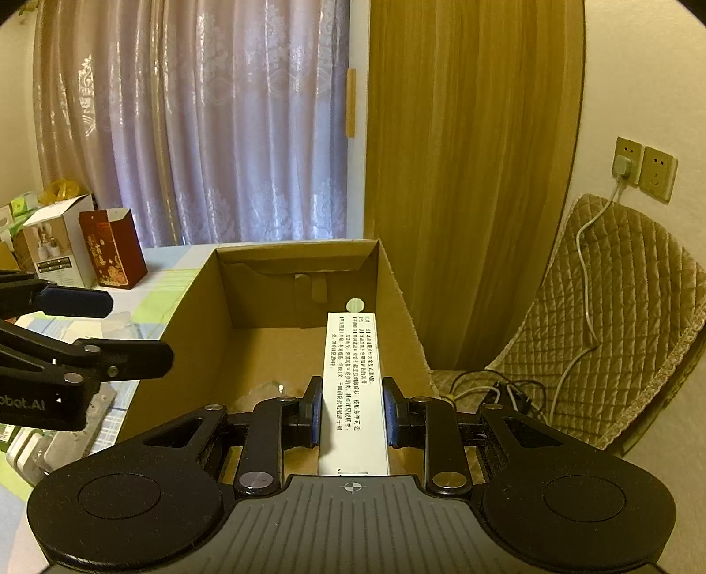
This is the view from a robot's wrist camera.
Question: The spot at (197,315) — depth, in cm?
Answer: 33.0 cm

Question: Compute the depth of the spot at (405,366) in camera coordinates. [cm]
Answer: 28.2 cm

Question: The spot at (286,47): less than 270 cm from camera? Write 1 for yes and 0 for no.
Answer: 1

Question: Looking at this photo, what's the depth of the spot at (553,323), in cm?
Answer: 65.3 cm

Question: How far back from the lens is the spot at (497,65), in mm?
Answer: 498 mm

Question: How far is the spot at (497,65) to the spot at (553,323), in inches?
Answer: 22.8 in

